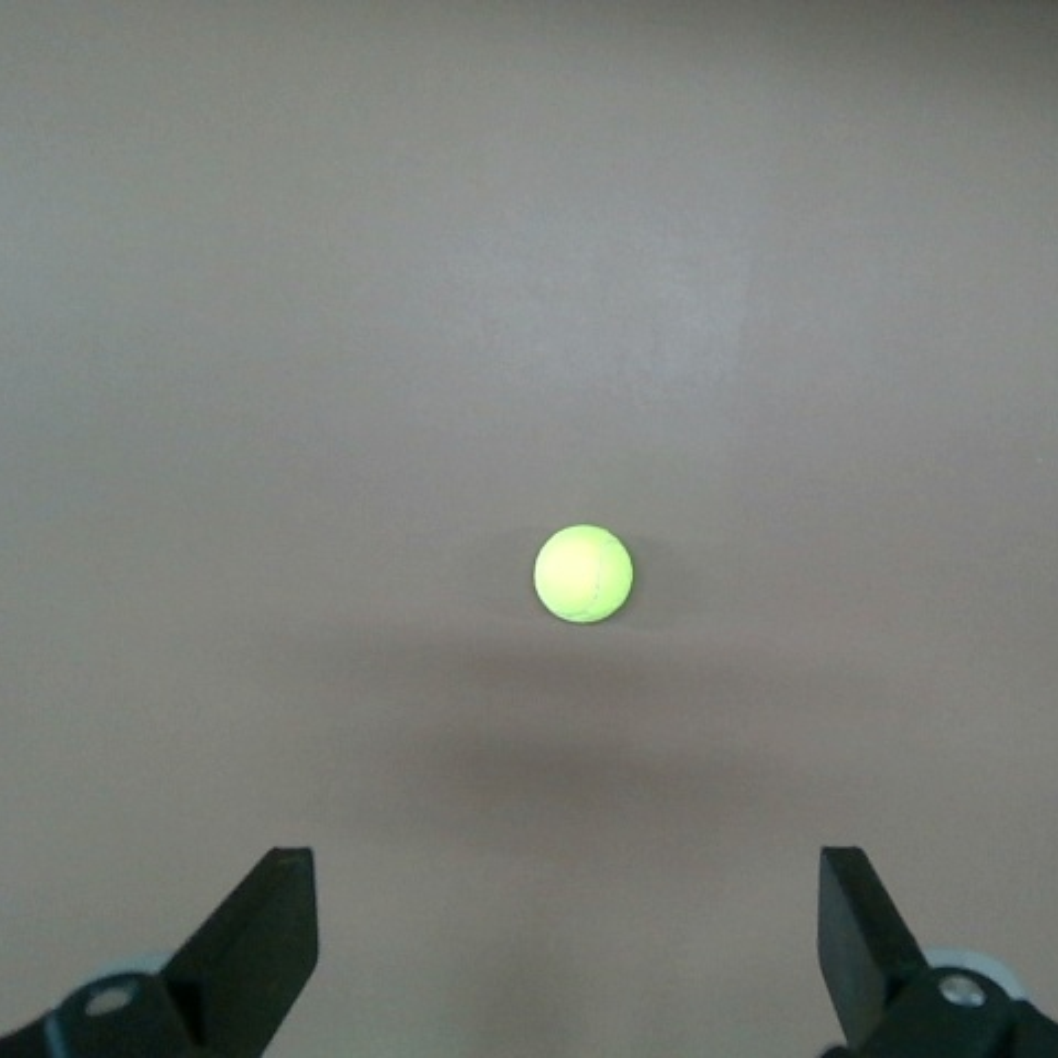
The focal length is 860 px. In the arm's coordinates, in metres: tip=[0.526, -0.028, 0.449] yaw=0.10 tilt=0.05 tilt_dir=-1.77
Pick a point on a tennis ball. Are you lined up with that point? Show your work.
Tennis ball: at (585, 563)
Where the gripper would land: (618, 548)
Gap right in the picture ≈ -0.021 m
Gap up in the picture ≈ -0.008 m
Picture right, in the arm's axes = (cos(yaw), sin(yaw)) = (cos(0.10), sin(0.10)) = (0.995, 0.100)
Picture up, in the arm's axes = (-sin(yaw), cos(yaw)) = (-0.100, 0.995)
Move = gap right × picture right + gap up × picture up = -0.021 × (0.995, 0.100) + (-0.008) × (-0.100, 0.995) = (-0.020, -0.010) m
New position = tip + move = (0.526, -0.028) + (-0.020, -0.010) = (0.506, -0.038) m
Length of the move = √((-0.020)² + (-0.010)²) = 0.022 m
Lined up (within 0.02 m)? 0.022 ≥ 0.02, so no
